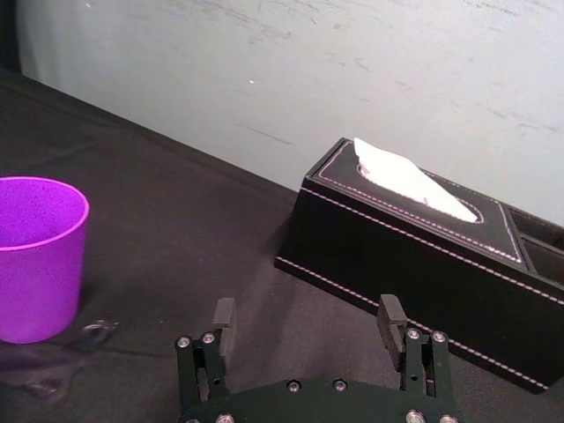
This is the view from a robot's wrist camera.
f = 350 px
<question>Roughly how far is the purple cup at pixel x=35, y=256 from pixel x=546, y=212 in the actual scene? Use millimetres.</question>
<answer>About 705 mm.</answer>
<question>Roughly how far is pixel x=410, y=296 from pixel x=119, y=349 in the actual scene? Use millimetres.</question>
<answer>About 214 mm.</answer>
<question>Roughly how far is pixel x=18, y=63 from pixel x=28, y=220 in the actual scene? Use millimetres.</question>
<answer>About 714 mm.</answer>
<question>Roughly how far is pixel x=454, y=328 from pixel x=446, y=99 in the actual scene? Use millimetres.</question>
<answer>About 420 mm.</answer>
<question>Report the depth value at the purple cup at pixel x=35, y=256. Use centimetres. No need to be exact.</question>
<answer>About 16 cm.</answer>
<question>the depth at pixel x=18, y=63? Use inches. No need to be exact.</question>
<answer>About 28 in.</answer>
